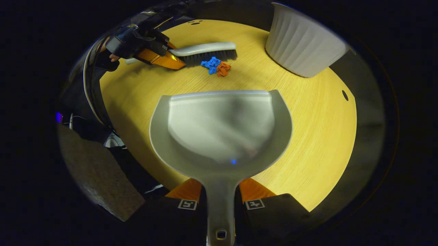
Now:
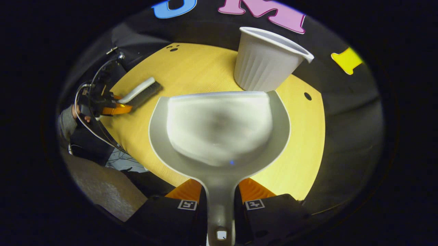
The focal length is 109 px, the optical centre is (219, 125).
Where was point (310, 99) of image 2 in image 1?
[347, 99]
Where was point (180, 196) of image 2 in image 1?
on the gripper
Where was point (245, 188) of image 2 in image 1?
on the gripper
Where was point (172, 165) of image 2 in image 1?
moved
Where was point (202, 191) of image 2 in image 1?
on the gripper
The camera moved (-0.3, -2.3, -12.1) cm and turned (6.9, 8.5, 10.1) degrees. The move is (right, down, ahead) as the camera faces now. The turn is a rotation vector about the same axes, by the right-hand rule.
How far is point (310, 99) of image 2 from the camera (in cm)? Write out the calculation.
Same point in image 1: (347, 99)
Lens distortion: too large to triangulate
Estimated depth ≈ 39.1 cm
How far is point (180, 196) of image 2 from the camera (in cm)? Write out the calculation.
Same point in image 1: it moves with the camera, so can't triangulate
Estimated depth ≈ 8.0 cm
